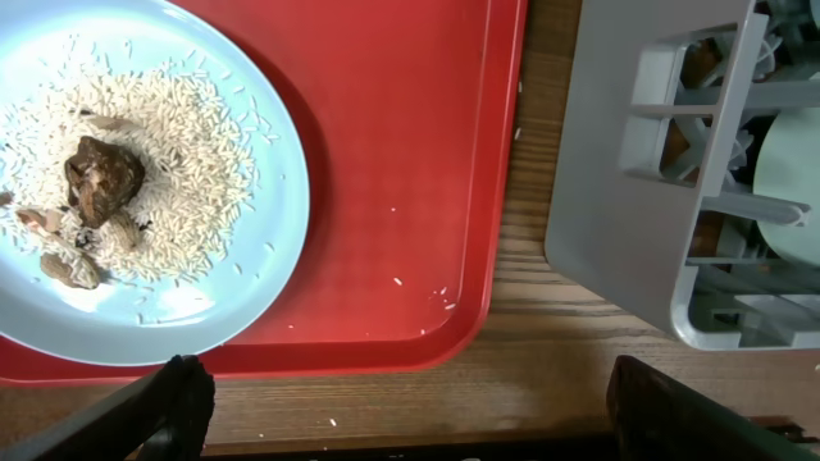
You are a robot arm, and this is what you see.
Direction check: does moving the red tray at x=391, y=72 to the round light blue plate at x=90, y=327 mean going left or right in the image?
left
Does 8 cm of forward motion overshoot the red tray at x=391, y=72, in terms of where the gripper's fingertips end up?
nope
When the red tray at x=391, y=72 is moved to the round light blue plate at x=90, y=327, is the motion up or down in the image?
down
